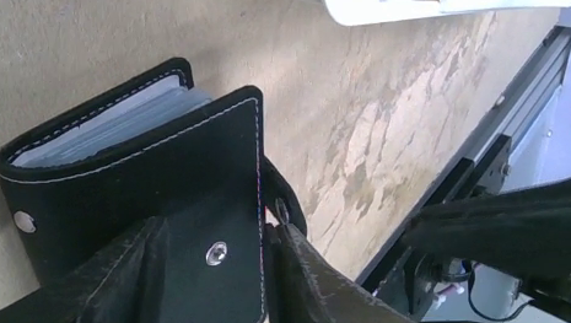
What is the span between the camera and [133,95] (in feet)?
0.52

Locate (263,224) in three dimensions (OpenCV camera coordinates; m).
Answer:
(-0.008, 0.022, 0.188)

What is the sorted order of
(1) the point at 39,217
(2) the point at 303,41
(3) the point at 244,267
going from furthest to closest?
(2) the point at 303,41 → (3) the point at 244,267 → (1) the point at 39,217

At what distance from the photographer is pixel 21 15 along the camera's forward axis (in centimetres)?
12.4

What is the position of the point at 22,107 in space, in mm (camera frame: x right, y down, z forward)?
(-69, -14, 133)

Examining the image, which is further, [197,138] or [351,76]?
[351,76]

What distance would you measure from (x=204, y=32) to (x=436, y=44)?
0.21 metres

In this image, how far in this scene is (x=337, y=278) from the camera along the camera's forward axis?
10.2 cm

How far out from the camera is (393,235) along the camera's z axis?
15.88 inches

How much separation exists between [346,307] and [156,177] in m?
0.07

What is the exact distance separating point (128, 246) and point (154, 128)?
0.05 metres

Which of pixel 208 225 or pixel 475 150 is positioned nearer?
pixel 208 225

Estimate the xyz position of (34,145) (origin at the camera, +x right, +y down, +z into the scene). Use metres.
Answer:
(-0.067, -0.004, 0.136)

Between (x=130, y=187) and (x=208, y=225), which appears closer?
(x=130, y=187)

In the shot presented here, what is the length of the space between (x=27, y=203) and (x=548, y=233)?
141mm

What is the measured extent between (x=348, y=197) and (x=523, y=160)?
426 millimetres

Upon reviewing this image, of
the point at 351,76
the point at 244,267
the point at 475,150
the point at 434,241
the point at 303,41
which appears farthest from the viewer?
the point at 475,150

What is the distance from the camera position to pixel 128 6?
0.487 feet

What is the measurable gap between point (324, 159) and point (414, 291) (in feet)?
0.72

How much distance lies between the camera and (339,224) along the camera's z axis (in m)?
0.32

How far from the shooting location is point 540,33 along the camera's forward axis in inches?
21.81

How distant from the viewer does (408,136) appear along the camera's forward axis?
359 mm

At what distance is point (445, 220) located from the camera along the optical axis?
15.9 cm
